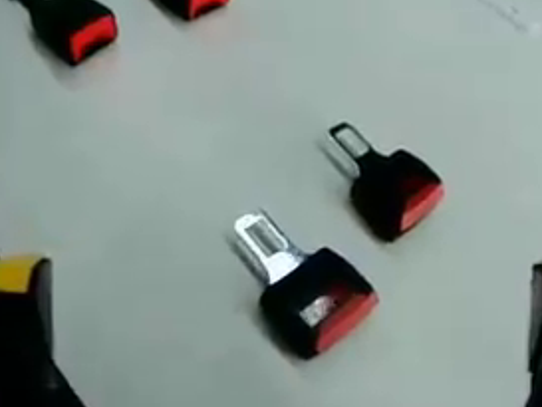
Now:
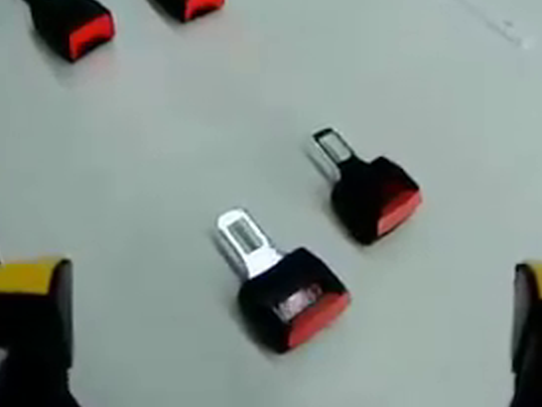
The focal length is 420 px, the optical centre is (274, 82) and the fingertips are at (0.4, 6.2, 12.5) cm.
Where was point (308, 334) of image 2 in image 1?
[336, 338]
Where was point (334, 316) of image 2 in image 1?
[362, 318]
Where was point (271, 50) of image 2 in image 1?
[278, 46]
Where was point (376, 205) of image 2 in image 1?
[398, 200]
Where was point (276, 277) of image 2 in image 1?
[299, 280]
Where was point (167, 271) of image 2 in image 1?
[183, 278]
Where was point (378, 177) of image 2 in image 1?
[398, 171]
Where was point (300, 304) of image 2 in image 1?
[327, 308]
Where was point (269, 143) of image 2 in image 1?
[283, 142]
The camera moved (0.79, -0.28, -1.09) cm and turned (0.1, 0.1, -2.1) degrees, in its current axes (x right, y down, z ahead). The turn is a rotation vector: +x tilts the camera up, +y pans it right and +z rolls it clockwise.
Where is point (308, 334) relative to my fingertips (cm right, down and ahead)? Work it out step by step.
In image 1: (336, 338)
Lens distortion: too large to triangulate
Depth by eye ~ 19.7 cm
Right of the camera ~ 1.9 cm
Down from the camera ~ 13.6 cm
Offset = (right, down, depth) - fingertips = (1.9, 13.6, 19.7) - (0.4, 6.2, 12.5) = (1.5, 7.4, 7.2) cm
Between the fingers? no
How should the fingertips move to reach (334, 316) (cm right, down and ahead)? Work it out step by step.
In image 1: (362, 318)
Lens distortion: too large to triangulate
Depth by eye ~ 20.6 cm
Right of the camera ~ 3.3 cm
Down from the camera ~ 13.0 cm
Offset = (right, down, depth) - fingertips = (3.3, 13.0, 20.6) - (0.4, 6.2, 12.5) = (2.9, 6.8, 8.1) cm
Between the fingers? no
